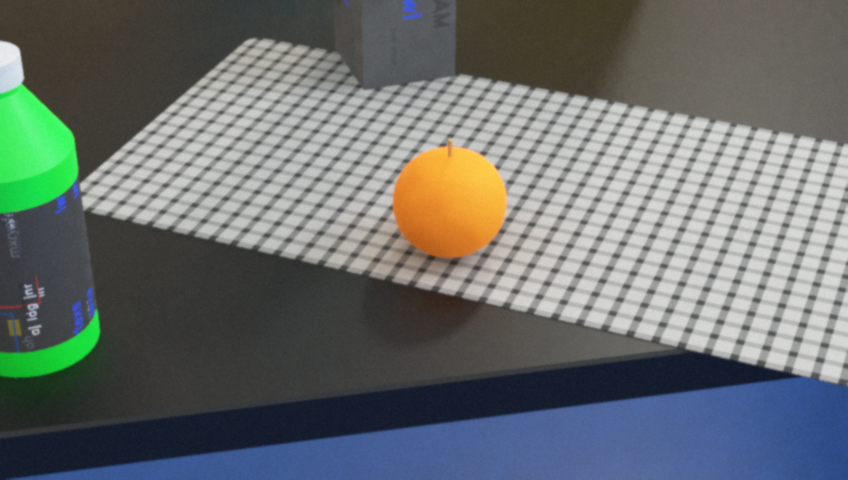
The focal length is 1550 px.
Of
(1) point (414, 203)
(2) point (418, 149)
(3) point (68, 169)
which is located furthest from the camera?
(2) point (418, 149)

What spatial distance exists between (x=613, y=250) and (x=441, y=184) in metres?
0.112

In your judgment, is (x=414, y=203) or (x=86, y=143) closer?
(x=414, y=203)

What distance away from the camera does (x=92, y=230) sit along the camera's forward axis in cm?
89.0

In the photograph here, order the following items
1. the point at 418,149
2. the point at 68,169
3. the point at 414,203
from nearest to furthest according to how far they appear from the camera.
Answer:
the point at 68,169
the point at 414,203
the point at 418,149

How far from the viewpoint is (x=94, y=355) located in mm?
789

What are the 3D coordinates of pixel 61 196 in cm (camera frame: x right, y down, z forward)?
(-17.2, -2.1, 73.8)

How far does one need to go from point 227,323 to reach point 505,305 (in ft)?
0.483

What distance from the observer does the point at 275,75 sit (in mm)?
1055

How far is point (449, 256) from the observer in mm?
852

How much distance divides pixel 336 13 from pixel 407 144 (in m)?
0.144

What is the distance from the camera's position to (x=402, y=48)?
103.0 cm

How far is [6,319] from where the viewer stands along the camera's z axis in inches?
29.71

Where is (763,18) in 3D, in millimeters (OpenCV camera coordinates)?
(249, -162, 1137)

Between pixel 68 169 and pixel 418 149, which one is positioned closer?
pixel 68 169

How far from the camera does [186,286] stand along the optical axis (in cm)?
84.2

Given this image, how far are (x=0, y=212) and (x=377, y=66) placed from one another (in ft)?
1.197

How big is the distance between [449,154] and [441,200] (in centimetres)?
2.9

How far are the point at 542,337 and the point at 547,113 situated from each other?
24.6 cm

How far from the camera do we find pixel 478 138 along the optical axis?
98.1 cm

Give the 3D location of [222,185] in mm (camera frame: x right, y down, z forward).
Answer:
(-121, -33, 932)

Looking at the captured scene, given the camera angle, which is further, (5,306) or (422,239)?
(422,239)

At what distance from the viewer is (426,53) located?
103.8cm
